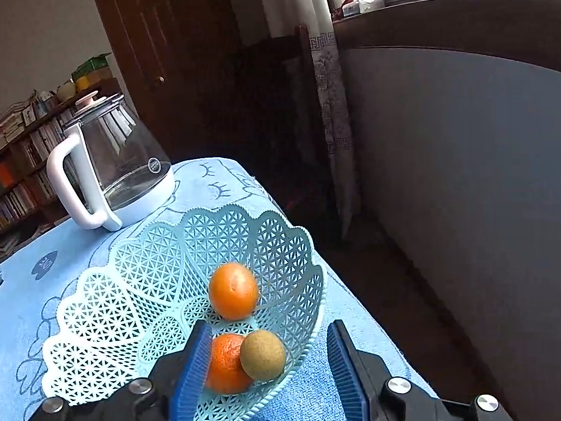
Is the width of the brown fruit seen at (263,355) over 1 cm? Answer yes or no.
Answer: Yes.
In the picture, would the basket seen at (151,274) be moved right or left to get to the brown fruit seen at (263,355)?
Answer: Right.
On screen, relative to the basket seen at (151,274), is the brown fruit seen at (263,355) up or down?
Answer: Down.
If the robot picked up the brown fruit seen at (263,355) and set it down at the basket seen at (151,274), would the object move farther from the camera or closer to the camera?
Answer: Farther.
